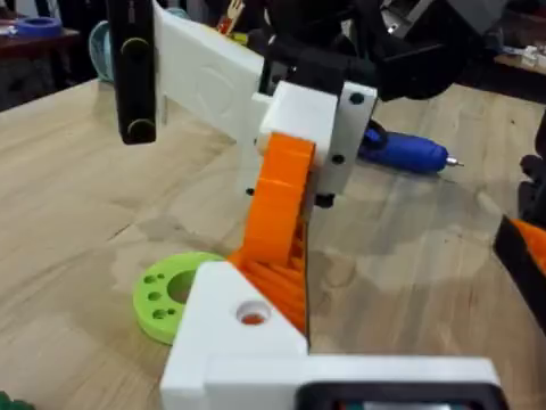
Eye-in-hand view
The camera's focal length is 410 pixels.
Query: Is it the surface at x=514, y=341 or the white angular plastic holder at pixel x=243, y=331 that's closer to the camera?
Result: The white angular plastic holder at pixel x=243, y=331.
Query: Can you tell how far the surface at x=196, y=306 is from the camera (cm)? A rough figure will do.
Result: Depth: 11 centimetres.
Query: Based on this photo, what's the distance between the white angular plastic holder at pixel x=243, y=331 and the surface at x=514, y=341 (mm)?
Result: Somewhere around 329 millimetres.
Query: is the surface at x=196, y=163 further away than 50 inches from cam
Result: no
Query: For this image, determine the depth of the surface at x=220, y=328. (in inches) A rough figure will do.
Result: The depth is 4 inches.
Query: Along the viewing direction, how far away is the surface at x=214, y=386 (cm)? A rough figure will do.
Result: About 9 centimetres.
